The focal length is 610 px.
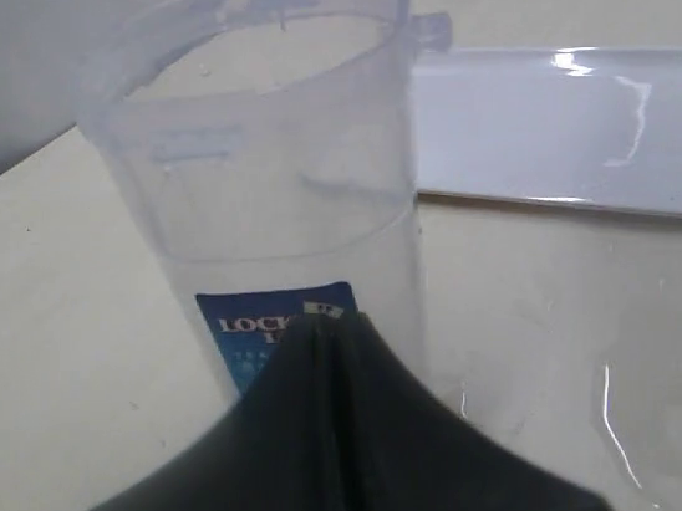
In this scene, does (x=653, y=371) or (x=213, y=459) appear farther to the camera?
(x=653, y=371)

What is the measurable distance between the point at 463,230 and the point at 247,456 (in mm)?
272

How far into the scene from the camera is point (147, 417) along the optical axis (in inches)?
10.41

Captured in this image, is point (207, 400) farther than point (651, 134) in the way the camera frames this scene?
No

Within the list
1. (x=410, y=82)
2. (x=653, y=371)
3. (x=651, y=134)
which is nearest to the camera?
(x=653, y=371)

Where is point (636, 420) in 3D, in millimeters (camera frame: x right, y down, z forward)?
(108, 60, 233)

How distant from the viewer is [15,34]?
1.628 ft

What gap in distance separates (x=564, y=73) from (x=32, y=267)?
377 mm

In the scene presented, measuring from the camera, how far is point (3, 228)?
40.7 cm

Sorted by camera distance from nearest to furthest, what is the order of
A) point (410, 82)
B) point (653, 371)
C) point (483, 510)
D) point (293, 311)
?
point (483, 510), point (293, 311), point (653, 371), point (410, 82)

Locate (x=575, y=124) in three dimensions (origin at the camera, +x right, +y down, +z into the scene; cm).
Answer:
(14.6, -8.2, 38.5)

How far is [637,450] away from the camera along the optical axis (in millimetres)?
224

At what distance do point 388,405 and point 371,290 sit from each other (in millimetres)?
224

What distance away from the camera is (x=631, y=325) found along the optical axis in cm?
26.6

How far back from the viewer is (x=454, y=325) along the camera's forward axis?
0.280 meters

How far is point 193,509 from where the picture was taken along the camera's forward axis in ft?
0.186

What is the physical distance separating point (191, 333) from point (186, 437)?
6.1 centimetres

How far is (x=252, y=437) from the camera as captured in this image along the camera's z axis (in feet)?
0.243

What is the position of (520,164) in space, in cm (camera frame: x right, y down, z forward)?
(10.6, -5.4, 36.2)

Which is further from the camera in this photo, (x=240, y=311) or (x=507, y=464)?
(x=240, y=311)

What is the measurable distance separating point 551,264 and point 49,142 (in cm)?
45.2

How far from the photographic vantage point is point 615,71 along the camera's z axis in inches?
16.89

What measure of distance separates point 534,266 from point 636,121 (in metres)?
0.145
